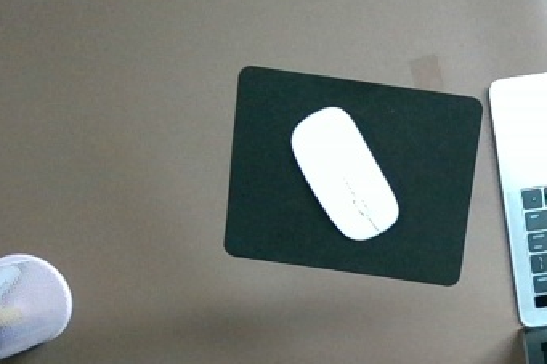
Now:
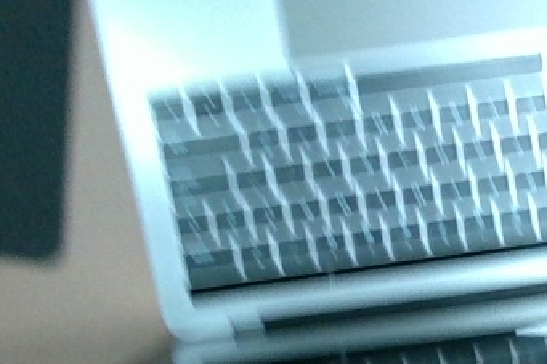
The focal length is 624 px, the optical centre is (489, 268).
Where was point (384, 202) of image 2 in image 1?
out of view
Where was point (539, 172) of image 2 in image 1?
out of view
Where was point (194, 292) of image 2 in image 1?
[537, 298]
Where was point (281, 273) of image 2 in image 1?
out of view
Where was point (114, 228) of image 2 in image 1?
[492, 261]
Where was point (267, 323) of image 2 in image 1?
out of view
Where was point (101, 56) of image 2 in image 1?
[492, 164]
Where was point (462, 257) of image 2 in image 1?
out of view
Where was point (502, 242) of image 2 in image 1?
out of view
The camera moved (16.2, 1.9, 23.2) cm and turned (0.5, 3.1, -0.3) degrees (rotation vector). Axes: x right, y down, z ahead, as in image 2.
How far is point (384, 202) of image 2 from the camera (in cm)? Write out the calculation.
Same point in image 1: out of view, so can't triangulate
Depth by eye ~ 31.0 cm
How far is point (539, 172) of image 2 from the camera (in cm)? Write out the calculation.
Same point in image 1: out of view, so can't triangulate
Depth by eye ~ 31.1 cm
